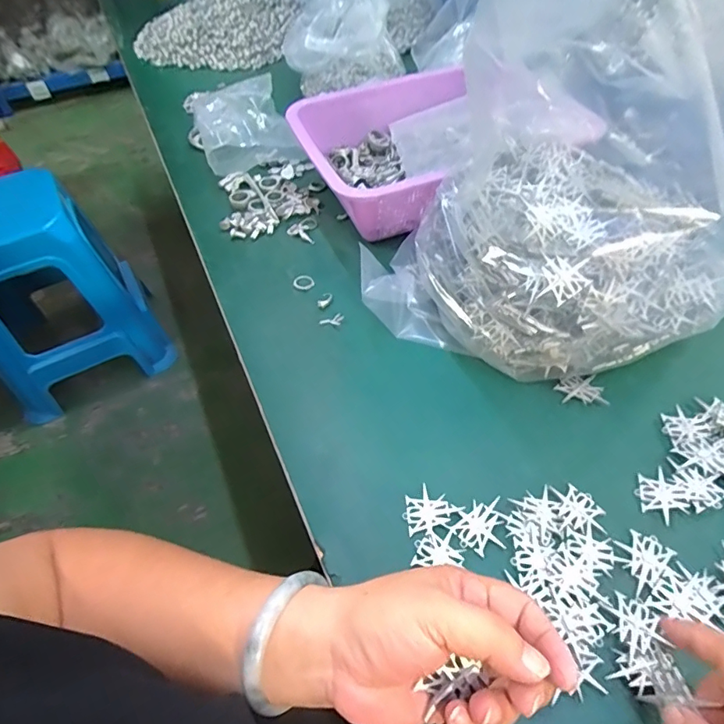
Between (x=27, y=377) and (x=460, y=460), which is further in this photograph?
(x=27, y=377)

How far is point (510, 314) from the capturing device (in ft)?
1.122

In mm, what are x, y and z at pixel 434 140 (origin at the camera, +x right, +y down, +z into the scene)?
(84, -258, 558)

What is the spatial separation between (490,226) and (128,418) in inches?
46.80

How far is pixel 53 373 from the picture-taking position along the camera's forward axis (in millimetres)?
1188

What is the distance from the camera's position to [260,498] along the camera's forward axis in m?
1.126

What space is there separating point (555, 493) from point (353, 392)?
0.171 metres

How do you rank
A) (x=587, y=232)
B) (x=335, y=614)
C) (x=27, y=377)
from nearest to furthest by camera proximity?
(x=335, y=614) < (x=587, y=232) < (x=27, y=377)

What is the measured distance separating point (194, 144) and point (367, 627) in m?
0.643

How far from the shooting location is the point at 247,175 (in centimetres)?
60.2

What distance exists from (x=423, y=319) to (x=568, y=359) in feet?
0.422

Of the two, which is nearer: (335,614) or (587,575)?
(335,614)

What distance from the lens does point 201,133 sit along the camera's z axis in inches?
25.20

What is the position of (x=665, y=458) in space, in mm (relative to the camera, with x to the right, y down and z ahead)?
(219, 70, 347)

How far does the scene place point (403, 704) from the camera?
23.4cm

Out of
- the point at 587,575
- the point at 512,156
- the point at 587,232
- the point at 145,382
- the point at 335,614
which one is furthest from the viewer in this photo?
the point at 145,382

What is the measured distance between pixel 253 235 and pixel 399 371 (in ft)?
0.812

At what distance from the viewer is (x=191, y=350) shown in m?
1.326

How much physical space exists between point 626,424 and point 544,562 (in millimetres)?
135

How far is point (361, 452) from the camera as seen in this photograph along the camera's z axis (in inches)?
14.80

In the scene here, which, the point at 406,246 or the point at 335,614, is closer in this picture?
the point at 335,614

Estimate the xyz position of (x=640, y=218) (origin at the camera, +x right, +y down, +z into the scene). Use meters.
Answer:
(0.208, -0.107, 0.359)

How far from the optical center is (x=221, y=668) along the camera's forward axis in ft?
0.784
